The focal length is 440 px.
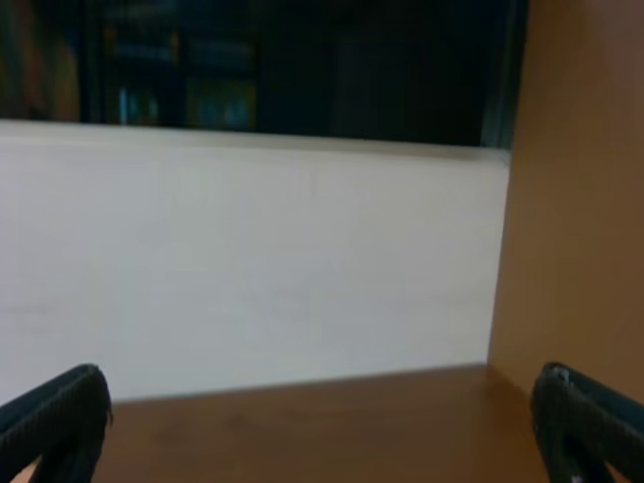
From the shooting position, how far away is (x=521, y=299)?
2.351ft

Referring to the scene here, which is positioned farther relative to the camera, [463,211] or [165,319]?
[463,211]

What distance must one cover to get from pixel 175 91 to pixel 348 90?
0.938 feet

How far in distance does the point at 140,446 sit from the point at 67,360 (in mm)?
161

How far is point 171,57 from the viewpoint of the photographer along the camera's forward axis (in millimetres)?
658

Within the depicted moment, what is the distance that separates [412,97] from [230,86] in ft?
1.066

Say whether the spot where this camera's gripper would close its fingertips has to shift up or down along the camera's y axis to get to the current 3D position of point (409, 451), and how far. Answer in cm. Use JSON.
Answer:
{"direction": "down", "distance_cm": 23.1}

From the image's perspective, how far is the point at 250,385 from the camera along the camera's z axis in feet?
2.193

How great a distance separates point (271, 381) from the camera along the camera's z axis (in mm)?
678

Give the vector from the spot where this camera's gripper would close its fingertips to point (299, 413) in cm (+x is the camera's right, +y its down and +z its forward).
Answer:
(-3.0, 20.8, 51.8)

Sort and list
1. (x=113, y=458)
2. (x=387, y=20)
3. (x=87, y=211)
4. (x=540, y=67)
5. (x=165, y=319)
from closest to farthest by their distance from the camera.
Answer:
(x=113, y=458), (x=87, y=211), (x=165, y=319), (x=540, y=67), (x=387, y=20)

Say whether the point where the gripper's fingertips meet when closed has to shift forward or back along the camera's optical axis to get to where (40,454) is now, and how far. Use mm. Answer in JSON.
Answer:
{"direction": "back", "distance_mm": 21}

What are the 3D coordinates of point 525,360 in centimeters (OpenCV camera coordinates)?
(32.9, 19.2, 70.7)

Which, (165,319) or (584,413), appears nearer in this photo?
(584,413)

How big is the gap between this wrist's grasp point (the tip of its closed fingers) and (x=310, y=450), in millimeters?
500

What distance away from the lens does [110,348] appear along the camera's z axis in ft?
1.958

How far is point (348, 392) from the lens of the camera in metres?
0.677

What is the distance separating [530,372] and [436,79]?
20.80 inches

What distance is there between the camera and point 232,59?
685 millimetres

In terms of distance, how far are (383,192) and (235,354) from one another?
333 millimetres

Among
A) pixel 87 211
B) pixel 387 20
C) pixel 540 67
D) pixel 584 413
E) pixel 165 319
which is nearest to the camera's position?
pixel 584 413

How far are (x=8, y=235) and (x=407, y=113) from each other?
64.3 cm

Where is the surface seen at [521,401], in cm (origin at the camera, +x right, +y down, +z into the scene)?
(31.1, 25.0, 68.0)

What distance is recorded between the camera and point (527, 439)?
0.586 m

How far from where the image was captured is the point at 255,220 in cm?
62.4

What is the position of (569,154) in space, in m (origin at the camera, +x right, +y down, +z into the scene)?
(0.356, -0.125, 0.626)

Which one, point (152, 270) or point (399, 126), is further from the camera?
point (399, 126)
